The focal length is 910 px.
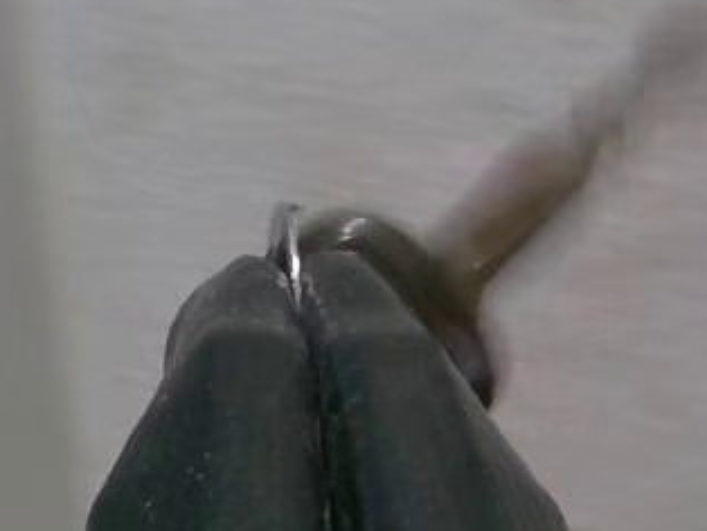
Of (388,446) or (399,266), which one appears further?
(399,266)

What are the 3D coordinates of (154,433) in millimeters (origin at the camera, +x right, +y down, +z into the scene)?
(-15, 13, 67)

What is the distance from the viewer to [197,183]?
146 mm

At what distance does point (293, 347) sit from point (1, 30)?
9.6cm

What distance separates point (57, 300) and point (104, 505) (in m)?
0.095

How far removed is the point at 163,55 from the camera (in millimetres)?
141

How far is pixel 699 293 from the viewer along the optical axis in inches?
5.77

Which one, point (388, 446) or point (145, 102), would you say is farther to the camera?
point (145, 102)

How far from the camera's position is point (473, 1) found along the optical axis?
0.137 metres

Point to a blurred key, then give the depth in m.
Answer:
(548, 163), 0.141 m

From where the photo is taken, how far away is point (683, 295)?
5.77 inches

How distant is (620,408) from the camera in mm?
152

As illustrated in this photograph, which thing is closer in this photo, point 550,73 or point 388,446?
point 388,446

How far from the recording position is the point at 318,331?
0.255 feet

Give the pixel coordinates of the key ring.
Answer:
(282, 235)

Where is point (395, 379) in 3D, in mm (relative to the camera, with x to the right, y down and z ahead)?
(3, 9, 70)

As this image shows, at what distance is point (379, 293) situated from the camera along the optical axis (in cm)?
8.7

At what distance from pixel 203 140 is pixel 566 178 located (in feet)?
0.183
